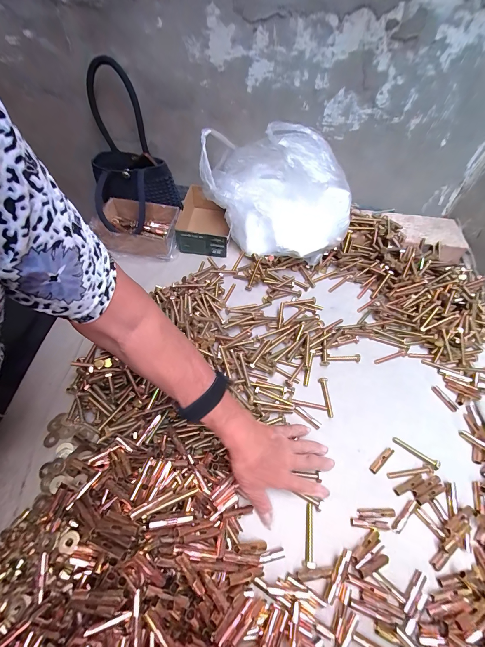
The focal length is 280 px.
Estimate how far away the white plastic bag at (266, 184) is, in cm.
58.3
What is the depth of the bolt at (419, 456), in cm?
42.5
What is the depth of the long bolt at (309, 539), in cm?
35.6
